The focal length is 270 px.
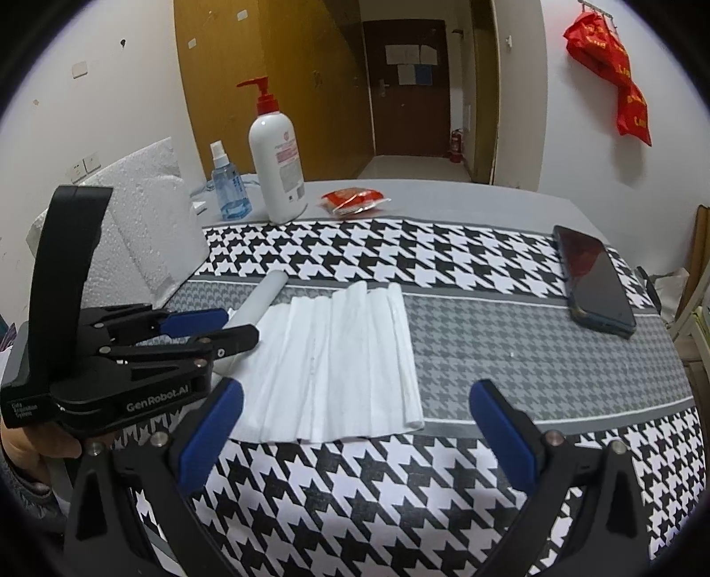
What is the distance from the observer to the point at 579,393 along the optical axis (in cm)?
13.0

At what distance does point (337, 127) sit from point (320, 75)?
554 mm

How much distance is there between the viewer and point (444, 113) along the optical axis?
2788 millimetres

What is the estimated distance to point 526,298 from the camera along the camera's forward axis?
199mm

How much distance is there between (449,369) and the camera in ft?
0.533

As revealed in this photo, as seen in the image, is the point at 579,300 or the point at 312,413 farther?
the point at 579,300

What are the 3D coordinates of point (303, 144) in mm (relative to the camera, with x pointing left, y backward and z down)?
(326, -1460, -978)

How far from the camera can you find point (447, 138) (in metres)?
3.033

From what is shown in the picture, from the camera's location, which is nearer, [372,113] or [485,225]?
[485,225]

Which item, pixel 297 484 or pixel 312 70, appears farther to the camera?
pixel 312 70

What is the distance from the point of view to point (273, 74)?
978mm

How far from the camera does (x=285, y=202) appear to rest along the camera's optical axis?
12.68 inches

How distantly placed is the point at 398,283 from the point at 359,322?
5.9 cm

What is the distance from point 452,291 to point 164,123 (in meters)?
1.666

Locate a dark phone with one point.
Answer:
(594,280)

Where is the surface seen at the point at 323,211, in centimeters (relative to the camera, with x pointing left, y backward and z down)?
(4.4, -35.4, -12.2)

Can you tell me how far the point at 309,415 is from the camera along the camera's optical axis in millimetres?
142

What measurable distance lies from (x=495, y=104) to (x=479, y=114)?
0.210 meters
